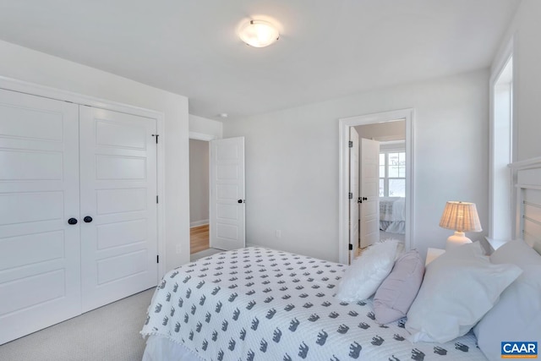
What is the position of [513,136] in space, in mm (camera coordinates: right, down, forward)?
(1694, -306, 1781)

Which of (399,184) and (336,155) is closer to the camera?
(336,155)

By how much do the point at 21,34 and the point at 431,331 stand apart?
10.8 ft

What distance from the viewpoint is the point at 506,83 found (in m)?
2.33

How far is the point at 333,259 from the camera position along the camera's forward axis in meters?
3.63

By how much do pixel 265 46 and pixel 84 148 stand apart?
200 cm

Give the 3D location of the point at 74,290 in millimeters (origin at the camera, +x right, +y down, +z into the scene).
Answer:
(-1885, 1058, 2461)

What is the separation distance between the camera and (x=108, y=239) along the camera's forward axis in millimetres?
2713

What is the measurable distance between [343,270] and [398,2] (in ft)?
6.21

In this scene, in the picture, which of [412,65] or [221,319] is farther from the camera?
[412,65]

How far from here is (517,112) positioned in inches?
66.0

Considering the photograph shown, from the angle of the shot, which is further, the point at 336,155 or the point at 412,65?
the point at 336,155

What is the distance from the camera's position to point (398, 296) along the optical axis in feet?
4.35

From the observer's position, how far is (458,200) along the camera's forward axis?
2.78 metres

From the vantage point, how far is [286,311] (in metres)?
1.39

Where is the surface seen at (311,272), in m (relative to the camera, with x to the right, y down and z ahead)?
(0.32, 0.71, 1.97)

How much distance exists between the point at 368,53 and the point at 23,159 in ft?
10.3

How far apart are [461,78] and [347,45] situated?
4.92 feet

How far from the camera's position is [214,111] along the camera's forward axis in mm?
4152

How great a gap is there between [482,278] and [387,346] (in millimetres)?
479

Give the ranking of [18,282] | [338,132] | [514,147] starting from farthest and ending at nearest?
[338,132] → [18,282] → [514,147]

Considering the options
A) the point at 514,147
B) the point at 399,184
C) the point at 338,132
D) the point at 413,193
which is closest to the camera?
the point at 514,147

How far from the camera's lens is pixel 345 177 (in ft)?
11.6
